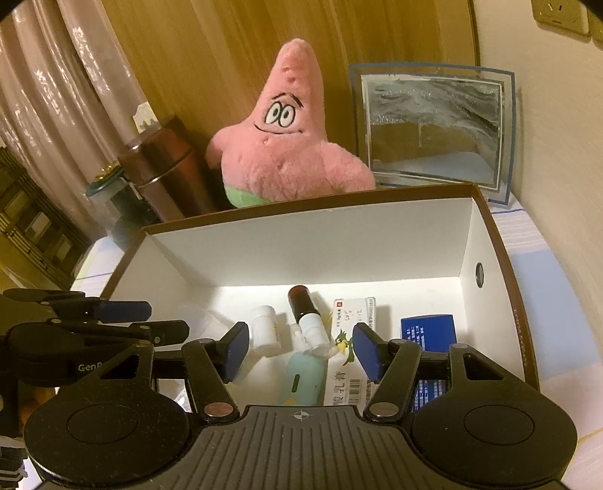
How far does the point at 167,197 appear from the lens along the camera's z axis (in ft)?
1.194

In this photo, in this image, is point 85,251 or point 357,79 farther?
point 85,251

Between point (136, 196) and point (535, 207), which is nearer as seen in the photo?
point (535, 207)

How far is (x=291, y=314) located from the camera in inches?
11.82

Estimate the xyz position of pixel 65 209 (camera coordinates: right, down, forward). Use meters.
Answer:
(-1.756, -0.390, 1.539)

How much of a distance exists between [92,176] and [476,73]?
74.12 inches

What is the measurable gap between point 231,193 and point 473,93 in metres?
0.337

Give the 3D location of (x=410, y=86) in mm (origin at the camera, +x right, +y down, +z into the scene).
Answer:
(138, -220, 286)

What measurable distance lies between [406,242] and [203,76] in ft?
1.151

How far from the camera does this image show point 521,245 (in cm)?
26.2

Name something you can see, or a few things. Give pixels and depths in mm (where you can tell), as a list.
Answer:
- pink star plush [286,150]: 300 mm
- blue carton [427,332]: 177 mm
- dark bottle [299,301]: 276 mm
- white medicine carton [352,354]
- open cardboard box [301,241]: 264 mm
- small white bottle [265,328]: 280 mm

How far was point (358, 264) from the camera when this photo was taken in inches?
10.87

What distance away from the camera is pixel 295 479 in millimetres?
38

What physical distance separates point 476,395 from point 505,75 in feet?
1.170

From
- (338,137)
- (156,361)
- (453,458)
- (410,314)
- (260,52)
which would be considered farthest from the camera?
(338,137)

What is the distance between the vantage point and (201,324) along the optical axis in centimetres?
32.3

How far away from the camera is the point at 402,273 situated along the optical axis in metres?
0.275

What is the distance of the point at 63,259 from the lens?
1632 millimetres
